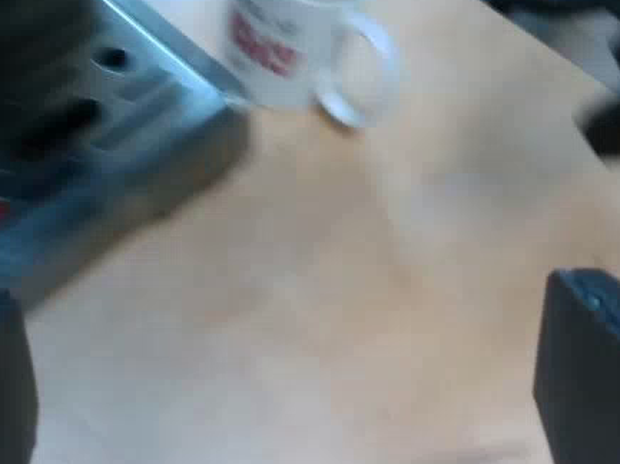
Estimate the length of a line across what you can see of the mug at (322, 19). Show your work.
Actual span ~ 9.2 cm
Opposite edges: (230, 2), (384, 31)
Span in pixels = sqrt((384 - 230)**2 + (31 - 2)**2) = 157 px
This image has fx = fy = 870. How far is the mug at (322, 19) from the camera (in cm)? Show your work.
Distance = focal length * actual span / span in pixels = 870 * 9.2 / 157 = 51.0 cm
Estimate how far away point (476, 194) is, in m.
0.550
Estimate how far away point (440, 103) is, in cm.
59.3
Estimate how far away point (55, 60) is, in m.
0.467
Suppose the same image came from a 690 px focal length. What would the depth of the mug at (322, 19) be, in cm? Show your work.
Distance = focal length * actual span / span in pixels = 690 * 9.2 / 157 = 40.4 cm
